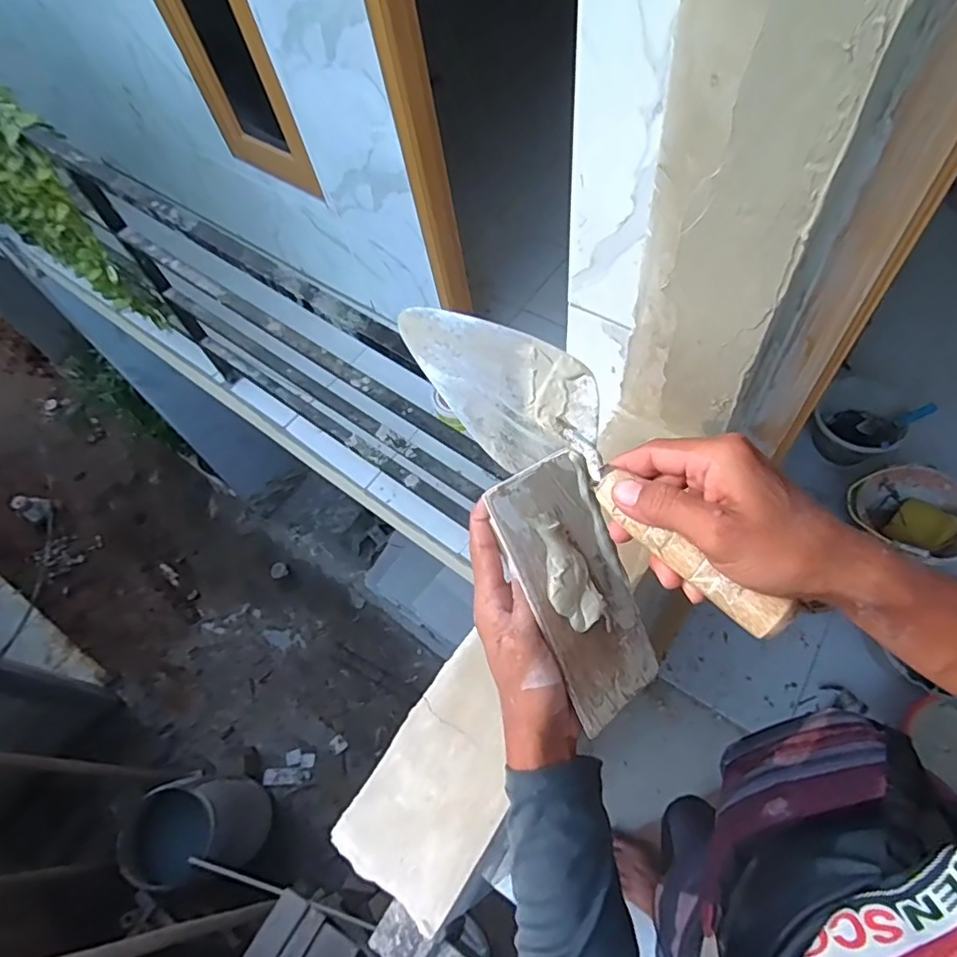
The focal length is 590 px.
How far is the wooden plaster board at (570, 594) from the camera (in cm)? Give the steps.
Opposite edges: (525, 468), (619, 714)
True size ≈ 17.5 cm
Size in pixels = sqrt((619 - 525)^2 + (714 - 468)^2) = 263 px
Distance from the camera = focal length * true size / size in pixels = 590 * 17.5 / 263 = 39.3 cm
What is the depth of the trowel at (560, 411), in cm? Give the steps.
Opposite edges: (436, 309), (767, 638)
True size ≈ 30.8 cm
Size in pixels = sqrt((767 - 436)^2 + (638 - 309)^2) = 467 px
Distance from the camera = focal length * true size / size in pixels = 590 * 30.8 / 467 = 38.9 cm
